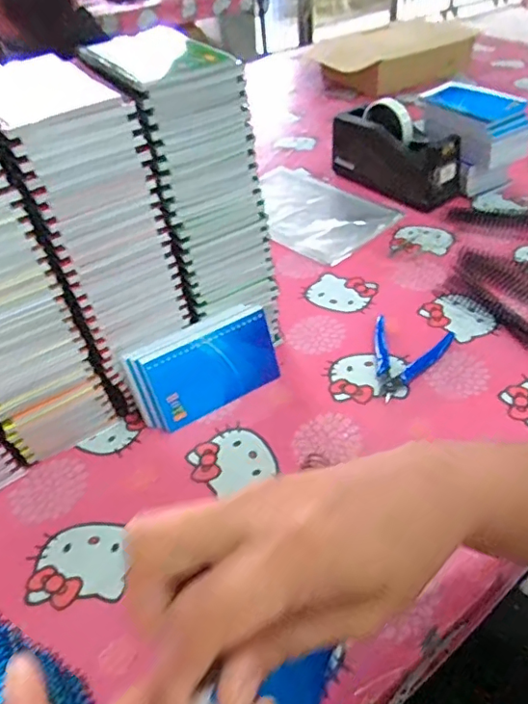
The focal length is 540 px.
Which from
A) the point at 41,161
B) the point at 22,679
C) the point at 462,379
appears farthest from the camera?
the point at 462,379

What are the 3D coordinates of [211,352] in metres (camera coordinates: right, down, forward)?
(-0.050, 0.001, 0.520)

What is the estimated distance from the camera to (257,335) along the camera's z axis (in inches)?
21.18

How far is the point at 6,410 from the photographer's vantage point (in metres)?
0.464

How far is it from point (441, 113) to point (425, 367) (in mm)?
420

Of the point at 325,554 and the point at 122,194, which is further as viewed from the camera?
the point at 122,194

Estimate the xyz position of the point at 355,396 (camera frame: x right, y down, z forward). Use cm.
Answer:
(9.2, 4.5, 54.1)

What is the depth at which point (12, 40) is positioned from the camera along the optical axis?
5.554ft

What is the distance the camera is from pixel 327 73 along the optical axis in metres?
1.200

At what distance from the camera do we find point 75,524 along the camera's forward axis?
18.20 inches

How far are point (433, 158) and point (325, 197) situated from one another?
0.538 feet

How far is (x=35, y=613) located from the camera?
404mm

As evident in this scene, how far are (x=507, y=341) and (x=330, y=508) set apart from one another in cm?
48.4

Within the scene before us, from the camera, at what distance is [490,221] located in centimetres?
74.7

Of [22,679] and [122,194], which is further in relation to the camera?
[122,194]

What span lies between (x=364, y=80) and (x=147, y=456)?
1003 mm

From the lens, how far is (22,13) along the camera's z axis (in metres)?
1.609

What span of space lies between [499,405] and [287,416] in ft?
0.681

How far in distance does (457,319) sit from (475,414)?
140 mm

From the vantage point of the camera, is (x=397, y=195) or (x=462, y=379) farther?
(x=397, y=195)

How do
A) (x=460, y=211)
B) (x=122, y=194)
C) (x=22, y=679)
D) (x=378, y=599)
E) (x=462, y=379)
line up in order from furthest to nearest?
(x=460, y=211)
(x=462, y=379)
(x=122, y=194)
(x=378, y=599)
(x=22, y=679)

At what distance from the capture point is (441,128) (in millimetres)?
778

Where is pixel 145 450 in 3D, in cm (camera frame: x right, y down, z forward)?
(-11.2, 9.4, 51.3)
